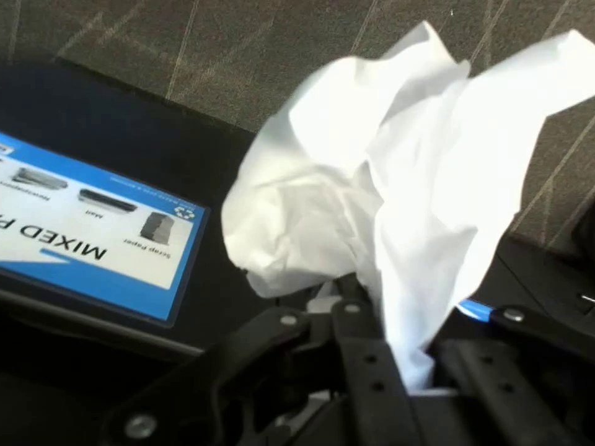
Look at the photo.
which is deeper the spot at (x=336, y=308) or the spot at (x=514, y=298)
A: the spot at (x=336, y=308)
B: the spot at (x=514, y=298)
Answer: B: the spot at (x=514, y=298)
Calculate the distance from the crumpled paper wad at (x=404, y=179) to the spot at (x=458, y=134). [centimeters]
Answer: 1.8 cm
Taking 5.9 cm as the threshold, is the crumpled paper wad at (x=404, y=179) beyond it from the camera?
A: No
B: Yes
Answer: B: Yes
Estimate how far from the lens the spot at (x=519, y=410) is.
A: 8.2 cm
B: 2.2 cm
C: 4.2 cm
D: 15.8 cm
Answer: A: 8.2 cm
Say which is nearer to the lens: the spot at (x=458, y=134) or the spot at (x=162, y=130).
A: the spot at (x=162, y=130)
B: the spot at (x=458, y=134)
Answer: B: the spot at (x=458, y=134)
